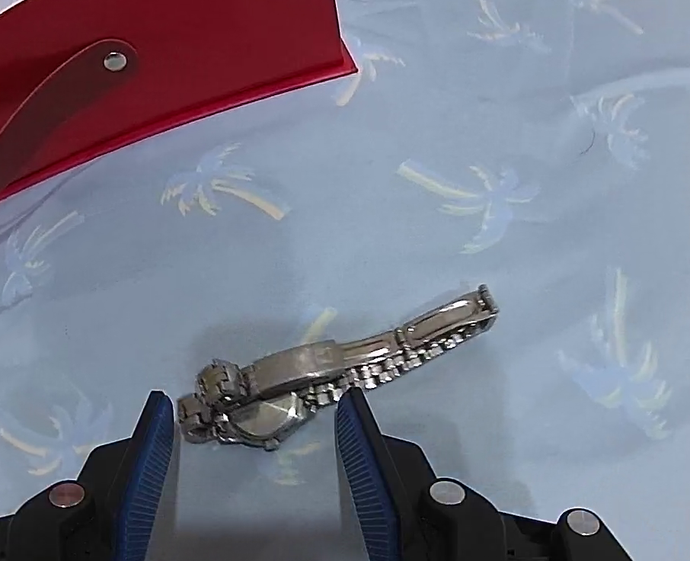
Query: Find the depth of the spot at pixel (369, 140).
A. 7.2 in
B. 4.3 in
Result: A. 7.2 in
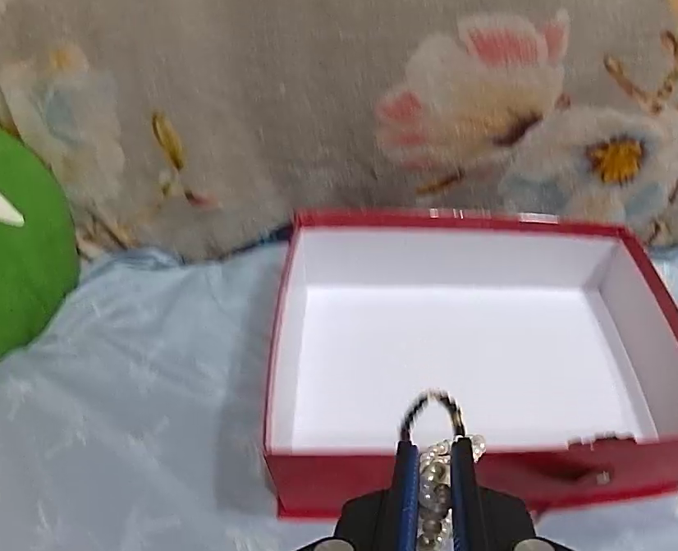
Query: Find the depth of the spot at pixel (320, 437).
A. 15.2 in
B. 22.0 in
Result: A. 15.2 in
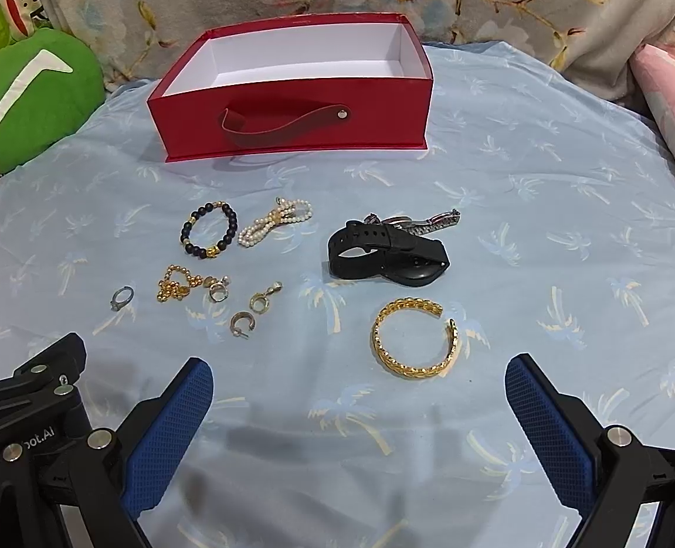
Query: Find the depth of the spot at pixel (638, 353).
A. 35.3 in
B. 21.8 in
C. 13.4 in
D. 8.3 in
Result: D. 8.3 in
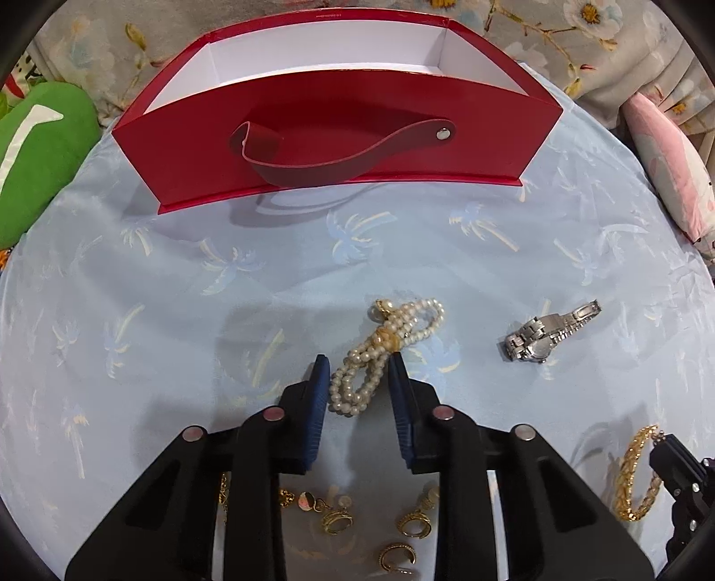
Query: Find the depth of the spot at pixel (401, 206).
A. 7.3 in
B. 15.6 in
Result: A. 7.3 in
